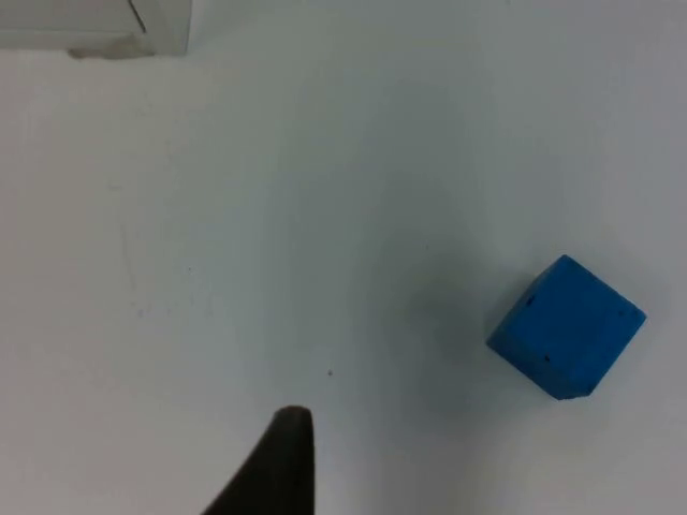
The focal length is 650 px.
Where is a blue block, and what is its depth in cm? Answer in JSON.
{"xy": [566, 326], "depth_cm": 30.8}
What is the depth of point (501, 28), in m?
0.41
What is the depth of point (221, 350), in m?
0.36
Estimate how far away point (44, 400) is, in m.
0.35
